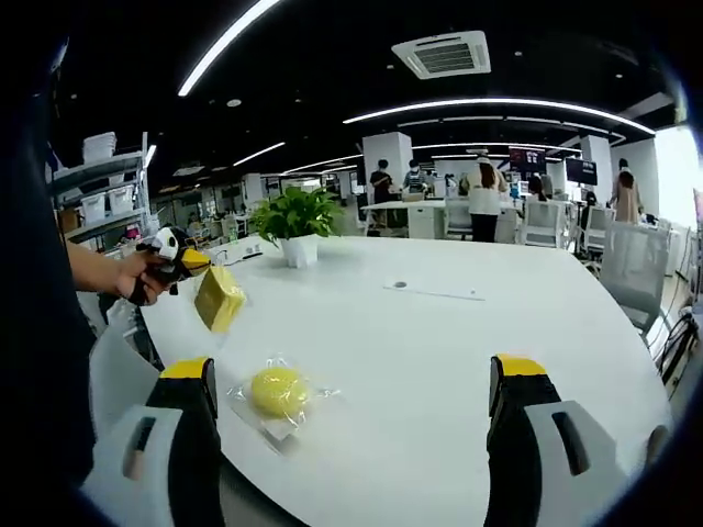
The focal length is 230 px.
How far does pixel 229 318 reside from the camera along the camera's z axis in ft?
0.95

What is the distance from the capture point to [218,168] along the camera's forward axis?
525.3cm

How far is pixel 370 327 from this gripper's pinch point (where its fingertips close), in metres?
0.36

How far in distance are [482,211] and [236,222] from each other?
571.2 cm

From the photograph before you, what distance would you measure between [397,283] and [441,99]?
3.88 metres

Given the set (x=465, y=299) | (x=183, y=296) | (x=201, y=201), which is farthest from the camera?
(x=201, y=201)

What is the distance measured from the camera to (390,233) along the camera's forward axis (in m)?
4.27

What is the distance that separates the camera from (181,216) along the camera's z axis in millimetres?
4891

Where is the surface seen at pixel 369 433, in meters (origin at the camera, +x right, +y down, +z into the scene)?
(0.021, 0.220, 0.232)

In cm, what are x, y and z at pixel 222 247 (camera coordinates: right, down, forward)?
(-103.7, -9.2, 163.3)

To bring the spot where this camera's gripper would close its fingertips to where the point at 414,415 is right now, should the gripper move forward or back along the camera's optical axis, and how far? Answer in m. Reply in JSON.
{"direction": "forward", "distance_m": 0.121}

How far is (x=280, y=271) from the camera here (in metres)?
0.90

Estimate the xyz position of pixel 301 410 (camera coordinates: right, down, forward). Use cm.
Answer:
(-7.0, 20.6, 26.1)

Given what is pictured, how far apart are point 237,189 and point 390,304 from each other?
656.0 centimetres

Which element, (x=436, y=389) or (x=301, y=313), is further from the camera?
(x=301, y=313)

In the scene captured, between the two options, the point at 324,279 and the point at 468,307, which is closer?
the point at 468,307

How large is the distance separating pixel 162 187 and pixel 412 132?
699.1 cm

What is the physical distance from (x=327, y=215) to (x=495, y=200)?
2.23m

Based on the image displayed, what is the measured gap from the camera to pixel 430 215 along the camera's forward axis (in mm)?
3042

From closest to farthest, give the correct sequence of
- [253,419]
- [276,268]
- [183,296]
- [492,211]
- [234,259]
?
[253,419], [183,296], [276,268], [234,259], [492,211]

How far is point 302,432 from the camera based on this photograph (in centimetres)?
23.7

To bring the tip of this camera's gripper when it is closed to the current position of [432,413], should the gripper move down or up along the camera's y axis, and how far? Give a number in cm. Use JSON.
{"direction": "down", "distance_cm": 15.1}

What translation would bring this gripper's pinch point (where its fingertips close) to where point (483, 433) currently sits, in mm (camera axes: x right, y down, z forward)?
(151, 161, 64)

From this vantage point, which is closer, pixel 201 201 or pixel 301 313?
pixel 301 313

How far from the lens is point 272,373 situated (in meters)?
0.30

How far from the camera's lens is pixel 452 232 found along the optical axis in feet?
10.21

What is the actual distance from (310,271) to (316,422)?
25.56 inches
